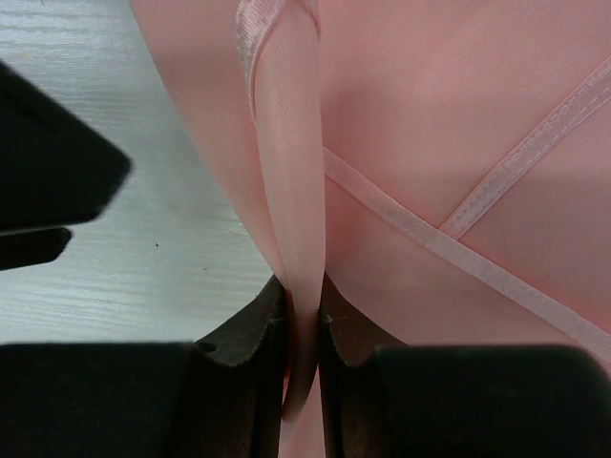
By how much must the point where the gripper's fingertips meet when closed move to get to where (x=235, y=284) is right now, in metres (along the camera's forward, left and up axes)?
(0.010, 0.027, -0.003)

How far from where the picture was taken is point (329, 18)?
0.391 feet

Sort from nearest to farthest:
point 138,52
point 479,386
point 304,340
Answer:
point 479,386 → point 304,340 → point 138,52

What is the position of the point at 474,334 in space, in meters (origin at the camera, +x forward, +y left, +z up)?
(0.157, -0.072, -0.044)

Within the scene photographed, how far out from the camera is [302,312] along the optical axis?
0.12m

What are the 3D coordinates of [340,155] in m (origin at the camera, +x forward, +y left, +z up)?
(0.136, -0.013, 0.027)

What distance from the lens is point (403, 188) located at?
13.7 centimetres

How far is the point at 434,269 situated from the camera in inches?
5.83

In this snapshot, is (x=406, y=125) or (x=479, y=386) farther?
(x=406, y=125)

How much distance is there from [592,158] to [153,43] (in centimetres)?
15.9

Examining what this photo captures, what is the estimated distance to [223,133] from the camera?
5.28 inches

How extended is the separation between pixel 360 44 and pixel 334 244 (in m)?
0.07

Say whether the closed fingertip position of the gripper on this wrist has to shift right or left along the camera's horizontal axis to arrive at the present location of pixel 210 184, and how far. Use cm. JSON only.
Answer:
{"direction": "left", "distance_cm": 3.5}

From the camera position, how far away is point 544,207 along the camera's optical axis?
0.14 meters

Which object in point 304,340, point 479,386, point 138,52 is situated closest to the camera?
point 479,386

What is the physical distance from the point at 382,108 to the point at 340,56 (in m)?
0.02

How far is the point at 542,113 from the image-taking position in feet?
0.42

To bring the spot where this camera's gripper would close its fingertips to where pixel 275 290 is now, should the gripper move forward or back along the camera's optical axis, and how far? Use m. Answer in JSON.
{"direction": "back", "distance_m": 0.021}

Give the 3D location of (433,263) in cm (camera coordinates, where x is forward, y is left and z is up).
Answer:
(14.7, -5.1, -1.3)

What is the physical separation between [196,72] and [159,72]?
14 millimetres

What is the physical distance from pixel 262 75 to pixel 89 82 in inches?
3.10

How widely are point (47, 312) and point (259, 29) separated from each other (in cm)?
17.9

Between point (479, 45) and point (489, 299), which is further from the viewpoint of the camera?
point (489, 299)

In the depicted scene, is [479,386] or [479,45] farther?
[479,45]

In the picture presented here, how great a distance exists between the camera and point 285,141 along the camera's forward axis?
0.415ft

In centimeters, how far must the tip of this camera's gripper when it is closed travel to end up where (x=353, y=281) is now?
2.2

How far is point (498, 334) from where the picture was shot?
15.7cm
